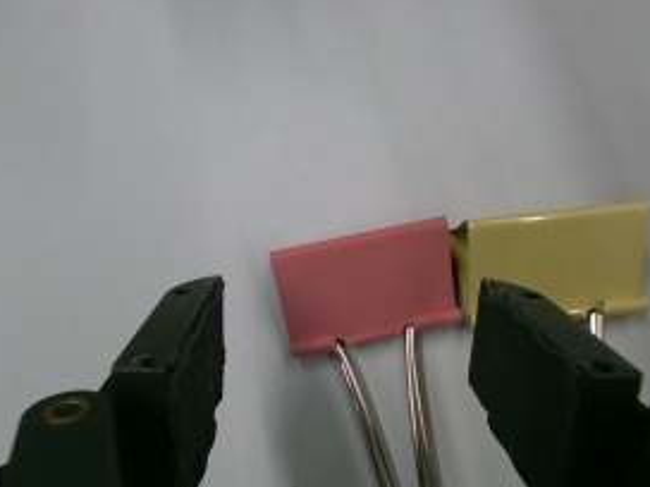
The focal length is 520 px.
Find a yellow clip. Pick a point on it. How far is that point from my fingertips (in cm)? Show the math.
Where the fingertips would meet: pixel (339, 307), depth ~ 11.2 cm
Yellow clip: pixel (572, 251), depth ~ 11.8 cm
Forward = object depth - fingertip depth = 11.8 - 11.2 = 0.6 cm
Right of the fingertips ~ 5.3 cm
Down from the fingertips ~ -1.2 cm
Distance = sqrt(forward**2 + right**2 + down**2) = sqrt(0.6**2 + 5.3**2 + (-1.2)**2) = 5.5 cm
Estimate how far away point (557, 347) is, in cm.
7.1
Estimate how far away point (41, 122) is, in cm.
16.2
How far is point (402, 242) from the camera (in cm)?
11.8
